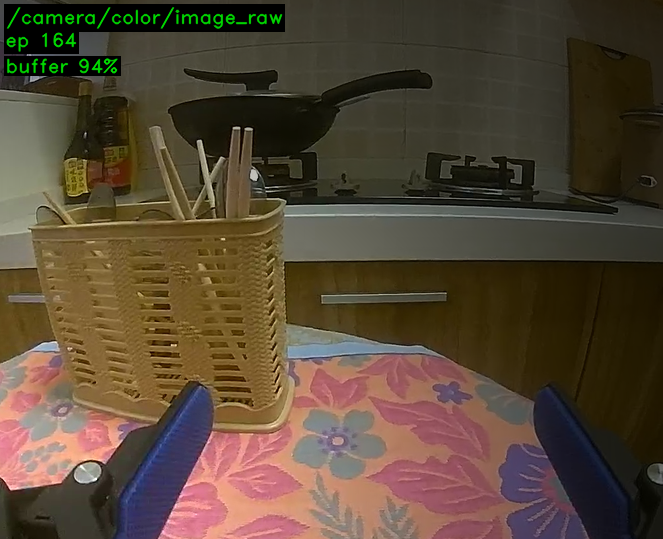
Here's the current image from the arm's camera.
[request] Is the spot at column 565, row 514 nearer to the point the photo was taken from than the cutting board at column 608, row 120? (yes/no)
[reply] Yes.
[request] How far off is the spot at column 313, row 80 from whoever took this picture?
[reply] Approximately 94.8 centimetres.
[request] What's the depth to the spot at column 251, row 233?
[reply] Approximately 22.3 centimetres.
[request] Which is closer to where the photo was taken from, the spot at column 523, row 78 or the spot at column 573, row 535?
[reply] The spot at column 573, row 535.
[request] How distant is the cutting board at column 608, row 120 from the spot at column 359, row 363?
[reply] Approximately 106.0 centimetres.
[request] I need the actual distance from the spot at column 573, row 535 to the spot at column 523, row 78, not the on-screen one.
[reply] Approximately 108.1 centimetres.
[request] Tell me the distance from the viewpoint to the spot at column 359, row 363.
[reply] Approximately 34.7 centimetres.
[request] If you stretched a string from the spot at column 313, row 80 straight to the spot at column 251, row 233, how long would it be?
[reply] Approximately 85.5 centimetres.
